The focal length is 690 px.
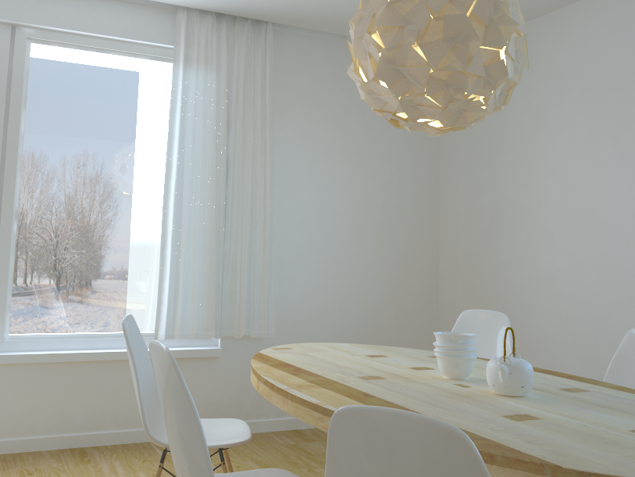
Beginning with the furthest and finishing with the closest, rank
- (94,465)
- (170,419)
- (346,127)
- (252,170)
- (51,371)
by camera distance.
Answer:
(346,127), (252,170), (51,371), (94,465), (170,419)

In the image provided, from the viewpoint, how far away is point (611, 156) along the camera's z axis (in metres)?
3.88

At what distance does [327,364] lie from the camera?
2.78 meters

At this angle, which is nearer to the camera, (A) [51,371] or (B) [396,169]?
(A) [51,371]

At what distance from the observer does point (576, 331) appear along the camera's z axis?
410 centimetres

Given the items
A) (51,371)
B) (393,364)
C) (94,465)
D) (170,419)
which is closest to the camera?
(170,419)

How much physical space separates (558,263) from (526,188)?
20.8 inches

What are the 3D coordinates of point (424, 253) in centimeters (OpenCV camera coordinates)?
(79, 11, 520)

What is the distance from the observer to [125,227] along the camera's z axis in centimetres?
430

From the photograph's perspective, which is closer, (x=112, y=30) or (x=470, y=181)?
(x=112, y=30)

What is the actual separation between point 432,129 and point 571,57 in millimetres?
2174

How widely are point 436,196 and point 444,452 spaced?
13.9 ft

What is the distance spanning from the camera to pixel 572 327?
13.5 feet

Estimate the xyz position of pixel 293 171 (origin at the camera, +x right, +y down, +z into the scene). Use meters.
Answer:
(-0.17, -0.46, 4.72)

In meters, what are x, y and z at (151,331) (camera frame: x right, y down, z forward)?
(-1.05, 0.58, 4.37)

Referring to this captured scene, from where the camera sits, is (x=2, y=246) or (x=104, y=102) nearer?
(x=2, y=246)

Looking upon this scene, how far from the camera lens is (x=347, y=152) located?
491 centimetres

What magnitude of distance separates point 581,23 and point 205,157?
243 cm

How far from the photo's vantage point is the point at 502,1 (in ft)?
7.19

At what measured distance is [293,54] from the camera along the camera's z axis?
15.5 feet

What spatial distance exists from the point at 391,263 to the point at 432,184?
27.3 inches

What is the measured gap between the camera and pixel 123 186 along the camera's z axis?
4296 millimetres

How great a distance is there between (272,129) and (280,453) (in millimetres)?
2021
